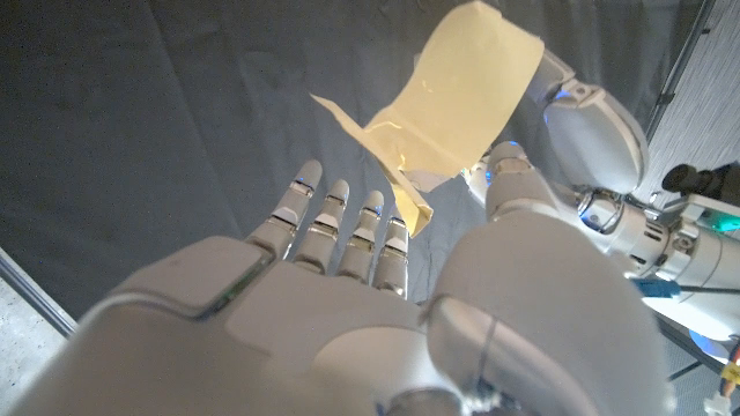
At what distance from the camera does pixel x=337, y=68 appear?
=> Around 45.6 cm
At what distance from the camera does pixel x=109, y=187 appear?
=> Around 45.9 cm
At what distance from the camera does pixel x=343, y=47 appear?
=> Around 44.5 cm
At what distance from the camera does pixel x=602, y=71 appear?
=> Around 67.4 cm
